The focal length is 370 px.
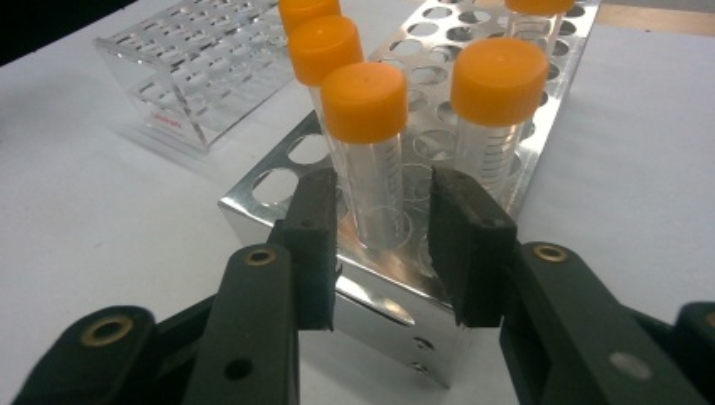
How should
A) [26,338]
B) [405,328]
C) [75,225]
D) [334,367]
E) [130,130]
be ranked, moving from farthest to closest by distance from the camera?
1. [130,130]
2. [75,225]
3. [26,338]
4. [334,367]
5. [405,328]

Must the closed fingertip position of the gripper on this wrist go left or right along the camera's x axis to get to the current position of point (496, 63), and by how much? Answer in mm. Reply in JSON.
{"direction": "right", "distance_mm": 23}

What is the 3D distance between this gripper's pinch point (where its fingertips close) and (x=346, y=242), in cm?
1.8

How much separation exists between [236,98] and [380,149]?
9.16 inches

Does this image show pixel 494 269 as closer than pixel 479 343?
Yes

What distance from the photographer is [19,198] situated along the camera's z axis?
0.27 metres

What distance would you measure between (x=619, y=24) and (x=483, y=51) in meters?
0.40

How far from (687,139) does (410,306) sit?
0.25 m

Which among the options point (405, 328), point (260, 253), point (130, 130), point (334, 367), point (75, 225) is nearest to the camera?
point (260, 253)

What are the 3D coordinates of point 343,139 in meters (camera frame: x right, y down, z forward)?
(-0.003, -0.016, 0.093)

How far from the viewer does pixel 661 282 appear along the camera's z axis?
179 millimetres

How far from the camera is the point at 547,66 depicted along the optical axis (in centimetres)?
8.1

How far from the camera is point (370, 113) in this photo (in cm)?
8.5

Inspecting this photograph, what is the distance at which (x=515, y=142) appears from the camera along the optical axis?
0.10 meters

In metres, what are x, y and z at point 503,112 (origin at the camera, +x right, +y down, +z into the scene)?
(0.033, -0.021, 0.083)

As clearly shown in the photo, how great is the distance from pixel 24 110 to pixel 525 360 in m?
0.46

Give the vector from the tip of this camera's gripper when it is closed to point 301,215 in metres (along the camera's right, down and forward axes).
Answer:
(-0.021, -0.006, -0.030)

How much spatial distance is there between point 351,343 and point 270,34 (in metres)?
0.25

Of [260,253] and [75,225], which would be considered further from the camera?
[75,225]

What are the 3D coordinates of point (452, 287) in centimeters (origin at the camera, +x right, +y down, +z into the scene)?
(2.3, 2.0, 8.8)

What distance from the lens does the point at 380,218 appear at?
0.11m

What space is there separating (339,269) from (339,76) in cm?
6.6

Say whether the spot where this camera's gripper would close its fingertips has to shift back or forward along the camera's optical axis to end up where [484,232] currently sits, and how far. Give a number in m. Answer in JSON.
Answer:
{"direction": "back", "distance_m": 0.038}

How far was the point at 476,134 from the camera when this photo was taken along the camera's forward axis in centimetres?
9.4

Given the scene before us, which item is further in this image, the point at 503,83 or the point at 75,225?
the point at 75,225

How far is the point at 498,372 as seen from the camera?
160mm

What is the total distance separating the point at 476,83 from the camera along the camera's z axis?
8.2 cm
